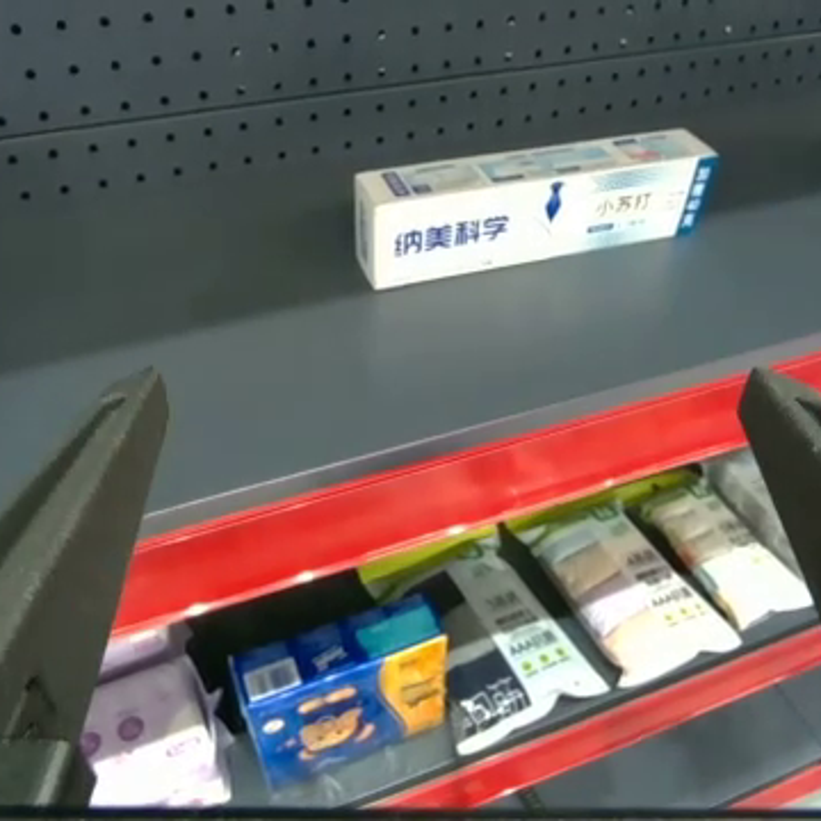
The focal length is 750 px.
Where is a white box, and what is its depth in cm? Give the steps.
Location: (537, 206)
Endpoints: (528, 148), (544, 259)
Apparent size = sqrt((544 - 528)^2 + (259 - 148)^2) = 112 px
Real size ≈ 6.7 cm
Distance from the camera = focal length * real size / apparent size = 750 * 6.7 / 112 = 44.9 cm
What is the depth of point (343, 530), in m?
0.338
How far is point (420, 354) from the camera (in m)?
0.394
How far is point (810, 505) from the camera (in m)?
0.111
